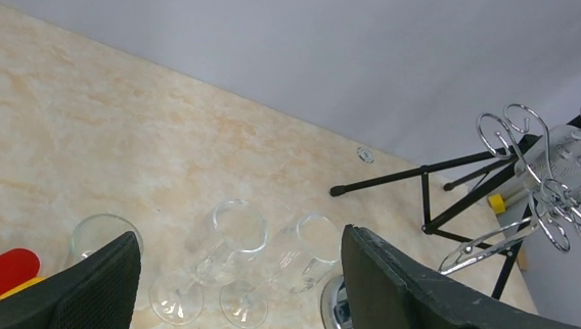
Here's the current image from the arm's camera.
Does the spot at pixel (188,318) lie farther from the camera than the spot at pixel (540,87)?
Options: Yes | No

No

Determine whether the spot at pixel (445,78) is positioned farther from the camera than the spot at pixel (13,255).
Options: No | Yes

Yes

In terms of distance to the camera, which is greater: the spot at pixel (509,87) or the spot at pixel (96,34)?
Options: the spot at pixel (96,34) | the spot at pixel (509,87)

the spot at pixel (509,87)

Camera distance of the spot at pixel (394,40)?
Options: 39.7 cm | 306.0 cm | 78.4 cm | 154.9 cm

78.4 cm

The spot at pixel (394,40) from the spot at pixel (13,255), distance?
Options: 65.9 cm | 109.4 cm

65.9 cm

